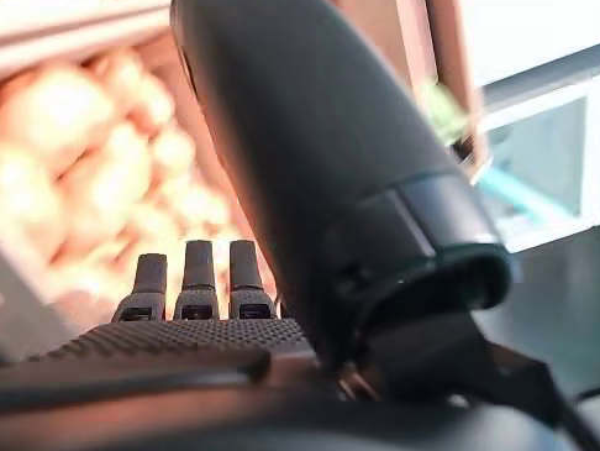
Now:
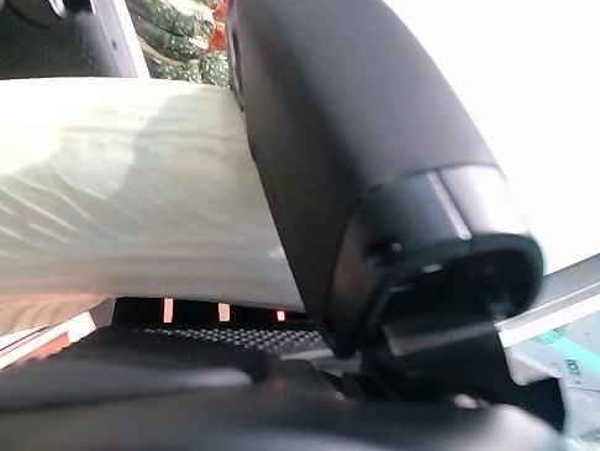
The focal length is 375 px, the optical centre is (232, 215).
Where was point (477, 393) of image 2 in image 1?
on the gripper
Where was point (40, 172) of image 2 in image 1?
out of view
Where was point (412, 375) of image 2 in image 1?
on the gripper
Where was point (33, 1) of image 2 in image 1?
out of view
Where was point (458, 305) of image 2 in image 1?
on the gripper
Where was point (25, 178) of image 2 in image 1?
out of view
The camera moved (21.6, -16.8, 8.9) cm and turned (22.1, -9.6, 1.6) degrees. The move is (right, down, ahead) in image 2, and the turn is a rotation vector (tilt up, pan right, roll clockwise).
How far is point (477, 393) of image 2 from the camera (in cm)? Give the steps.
Same point in image 1: it moves with the camera, so can't triangulate
Estimated depth ≈ 5.5 cm
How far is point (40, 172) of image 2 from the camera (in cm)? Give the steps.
Same point in image 1: out of view, so can't triangulate
Estimated depth ≈ 10.0 cm
